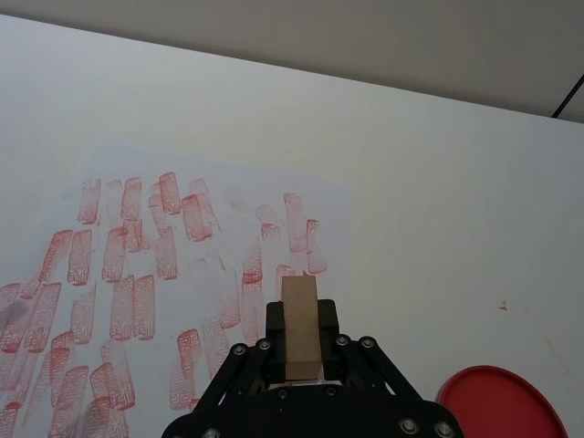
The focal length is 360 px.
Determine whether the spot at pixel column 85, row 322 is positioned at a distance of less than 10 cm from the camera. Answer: Nope.
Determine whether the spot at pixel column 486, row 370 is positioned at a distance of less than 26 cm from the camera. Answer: Yep.
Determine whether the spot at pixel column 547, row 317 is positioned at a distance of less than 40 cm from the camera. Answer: Yep.
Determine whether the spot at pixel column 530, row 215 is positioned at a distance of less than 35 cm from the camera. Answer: Yep.
